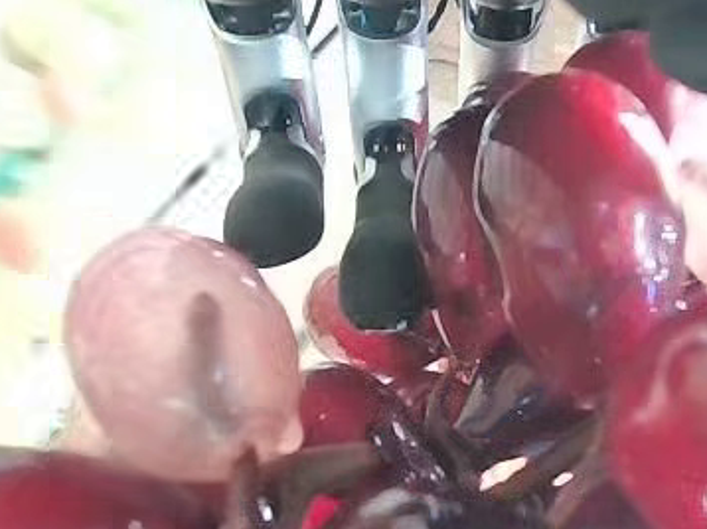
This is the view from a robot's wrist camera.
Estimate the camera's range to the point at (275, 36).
124 mm
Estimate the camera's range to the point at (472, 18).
131 mm
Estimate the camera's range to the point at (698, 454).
59 mm
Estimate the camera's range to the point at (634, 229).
64 mm
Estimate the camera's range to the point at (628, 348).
66 mm
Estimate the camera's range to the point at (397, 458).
76 mm
